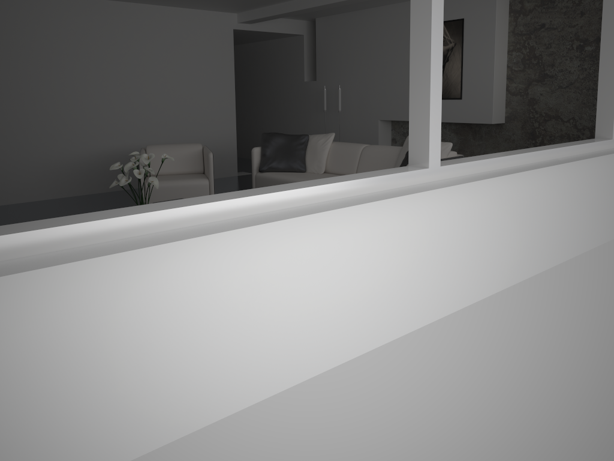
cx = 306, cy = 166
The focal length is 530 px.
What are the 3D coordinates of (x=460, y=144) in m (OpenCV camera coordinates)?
(2.07, -0.30, 7.13)

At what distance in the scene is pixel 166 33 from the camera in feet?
24.2

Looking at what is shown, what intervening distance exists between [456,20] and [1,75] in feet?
18.1

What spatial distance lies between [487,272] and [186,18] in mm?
5859

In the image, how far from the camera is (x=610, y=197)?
4.35 meters

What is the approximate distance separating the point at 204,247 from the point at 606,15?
3040 millimetres

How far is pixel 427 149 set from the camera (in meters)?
2.23

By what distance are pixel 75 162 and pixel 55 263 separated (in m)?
6.05

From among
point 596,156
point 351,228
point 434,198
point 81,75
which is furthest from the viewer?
point 81,75

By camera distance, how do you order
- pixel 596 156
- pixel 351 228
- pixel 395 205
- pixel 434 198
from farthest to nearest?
pixel 596 156, pixel 434 198, pixel 395 205, pixel 351 228

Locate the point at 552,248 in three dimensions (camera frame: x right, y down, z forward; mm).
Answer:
(1749, 582, 3761)

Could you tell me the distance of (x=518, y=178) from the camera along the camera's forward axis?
132 inches

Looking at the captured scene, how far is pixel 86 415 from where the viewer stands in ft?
5.61

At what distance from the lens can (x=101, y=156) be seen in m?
6.97

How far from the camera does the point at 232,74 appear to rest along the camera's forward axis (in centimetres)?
813

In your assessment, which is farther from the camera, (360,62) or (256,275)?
(360,62)

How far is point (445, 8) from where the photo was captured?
6.78 metres

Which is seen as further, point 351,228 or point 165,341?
point 351,228

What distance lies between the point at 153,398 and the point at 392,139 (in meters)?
6.56

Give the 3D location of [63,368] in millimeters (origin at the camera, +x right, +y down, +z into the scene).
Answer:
(-760, 628, 1650)

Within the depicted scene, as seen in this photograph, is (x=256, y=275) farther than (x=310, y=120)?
No

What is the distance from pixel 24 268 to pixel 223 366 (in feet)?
3.51

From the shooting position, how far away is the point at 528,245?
11.6 feet
